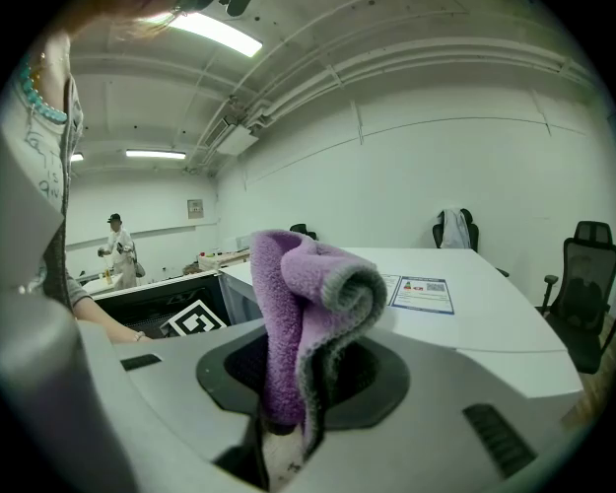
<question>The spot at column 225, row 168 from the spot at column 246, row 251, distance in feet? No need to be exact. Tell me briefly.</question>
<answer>Around 10 ft.</answer>
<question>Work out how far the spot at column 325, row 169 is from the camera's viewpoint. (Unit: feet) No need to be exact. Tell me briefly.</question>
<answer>Roughly 6 ft from the viewpoint.</answer>
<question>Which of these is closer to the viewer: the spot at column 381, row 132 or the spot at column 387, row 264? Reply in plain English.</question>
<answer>The spot at column 387, row 264, by the look of it.</answer>
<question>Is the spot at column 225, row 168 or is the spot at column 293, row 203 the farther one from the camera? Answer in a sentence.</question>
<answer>The spot at column 225, row 168, it's more distant.</answer>
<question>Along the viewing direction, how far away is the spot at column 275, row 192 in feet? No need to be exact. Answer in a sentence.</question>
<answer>Its depth is about 8 ft.</answer>
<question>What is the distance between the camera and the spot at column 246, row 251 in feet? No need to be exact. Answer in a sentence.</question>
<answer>I'd say 8 ft.</answer>
